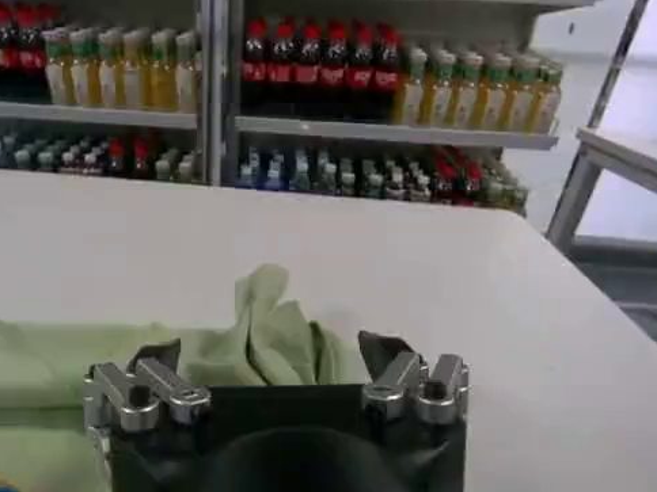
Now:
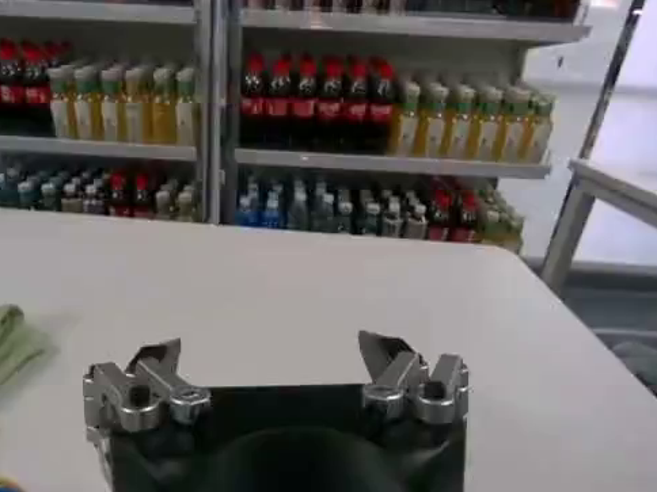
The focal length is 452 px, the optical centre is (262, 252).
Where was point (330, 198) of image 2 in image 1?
[332, 168]
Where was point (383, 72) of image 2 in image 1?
[389, 38]
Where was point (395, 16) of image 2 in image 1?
out of view
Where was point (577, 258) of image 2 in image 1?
[579, 232]
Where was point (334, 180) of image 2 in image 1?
[336, 151]
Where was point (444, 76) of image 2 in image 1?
[451, 43]
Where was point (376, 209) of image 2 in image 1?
[379, 180]
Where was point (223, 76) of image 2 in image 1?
[224, 41]
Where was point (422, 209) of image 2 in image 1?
[426, 180]
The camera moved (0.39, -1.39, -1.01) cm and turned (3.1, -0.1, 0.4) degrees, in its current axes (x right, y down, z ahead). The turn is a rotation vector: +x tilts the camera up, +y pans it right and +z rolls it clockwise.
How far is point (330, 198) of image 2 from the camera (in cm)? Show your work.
In image 1: (332, 168)
Lens distortion: small
Without the rotation = (332, 168) rotated by (-3.1, 0.1, -0.4) degrees = (332, 193)
Parallax in y = 193 - 198 = -5 px, too small to triangulate
Estimated depth ≈ 133.2 cm
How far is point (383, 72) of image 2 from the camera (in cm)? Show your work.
In image 1: (389, 38)
Lens distortion: small
Without the rotation = (389, 38) rotated by (-3.1, 0.1, -0.4) degrees = (385, 66)
Parallax in y = 66 - 72 = -6 px, too small to triangulate
Estimated depth ≈ 122.9 cm
